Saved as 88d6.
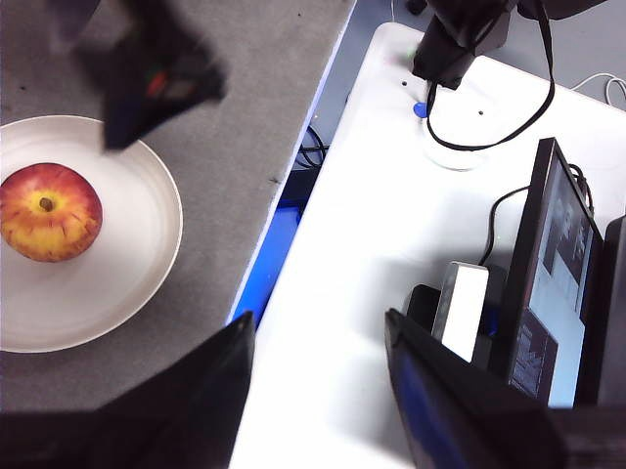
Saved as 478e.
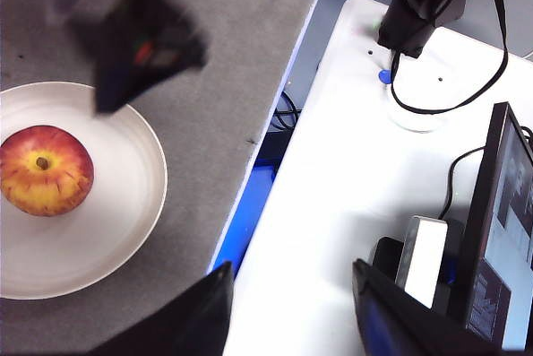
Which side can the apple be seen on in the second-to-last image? left
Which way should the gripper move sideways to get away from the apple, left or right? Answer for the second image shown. right
